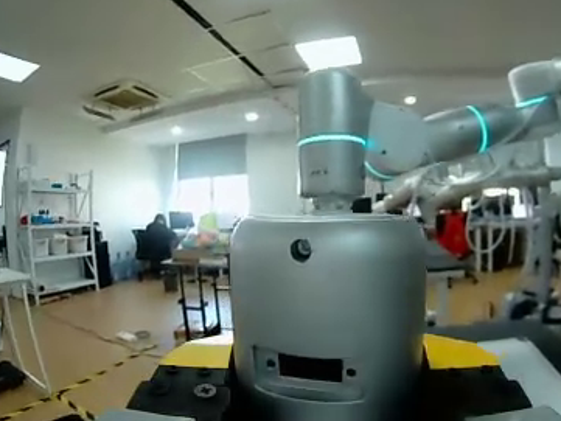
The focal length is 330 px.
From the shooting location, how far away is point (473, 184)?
1299mm

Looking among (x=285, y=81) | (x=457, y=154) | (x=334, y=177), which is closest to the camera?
(x=334, y=177)

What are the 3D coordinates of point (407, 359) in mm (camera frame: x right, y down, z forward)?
(31, 39, 74)

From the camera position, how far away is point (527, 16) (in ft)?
6.148

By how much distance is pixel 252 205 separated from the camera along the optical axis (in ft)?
17.075

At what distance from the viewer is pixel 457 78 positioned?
3.295 m

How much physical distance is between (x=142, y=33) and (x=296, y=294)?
3.113 m

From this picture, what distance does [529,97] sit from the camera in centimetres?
50.0

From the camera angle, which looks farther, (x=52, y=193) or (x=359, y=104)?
(x=52, y=193)

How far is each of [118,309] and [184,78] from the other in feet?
9.095

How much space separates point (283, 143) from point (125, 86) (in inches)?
102.03

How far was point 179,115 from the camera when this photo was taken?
443.3cm

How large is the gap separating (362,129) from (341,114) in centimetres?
4.0

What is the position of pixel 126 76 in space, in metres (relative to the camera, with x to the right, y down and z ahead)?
(-1.811, -1.468, 3.247)

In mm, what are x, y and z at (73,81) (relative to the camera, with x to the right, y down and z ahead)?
(-2497, -1435, 3096)

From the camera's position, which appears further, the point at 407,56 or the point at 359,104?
the point at 407,56

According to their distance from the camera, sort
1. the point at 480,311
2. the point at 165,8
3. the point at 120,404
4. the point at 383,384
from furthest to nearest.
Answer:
the point at 480,311, the point at 165,8, the point at 120,404, the point at 383,384

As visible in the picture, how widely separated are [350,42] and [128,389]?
10.972ft

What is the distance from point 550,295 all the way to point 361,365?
2.351m

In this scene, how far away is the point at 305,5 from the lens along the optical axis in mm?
2244

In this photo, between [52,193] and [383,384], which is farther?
[52,193]

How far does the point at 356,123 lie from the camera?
439mm

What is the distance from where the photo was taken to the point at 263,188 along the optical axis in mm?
5166
